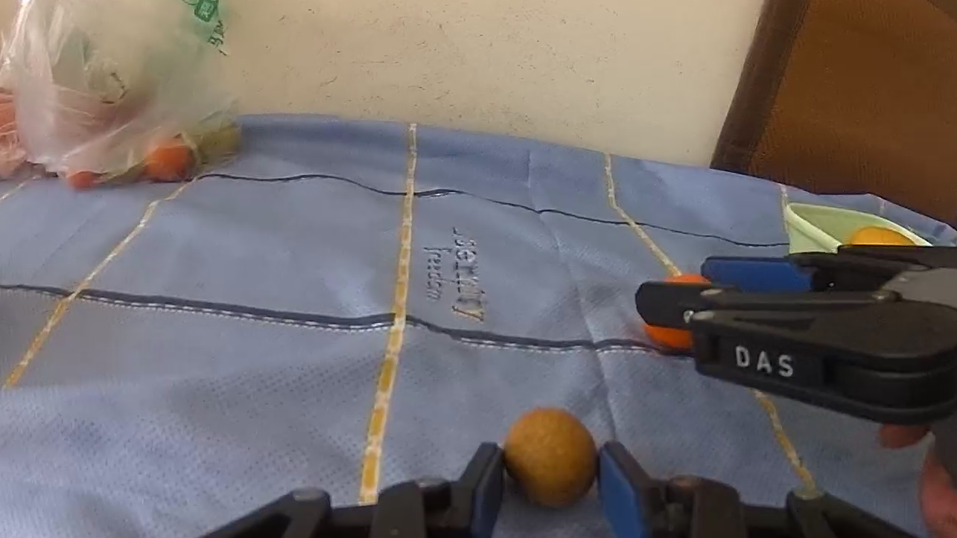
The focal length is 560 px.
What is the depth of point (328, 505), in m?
0.090
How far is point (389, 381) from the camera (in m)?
0.192
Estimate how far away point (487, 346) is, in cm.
22.4
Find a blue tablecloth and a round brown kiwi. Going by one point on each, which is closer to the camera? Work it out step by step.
Blue tablecloth: at (247, 337), depth: about 19.1 cm
Round brown kiwi: at (549, 456), depth: about 14.7 cm
Depths: 14.7 < 19.1
Closer to the camera: round brown kiwi
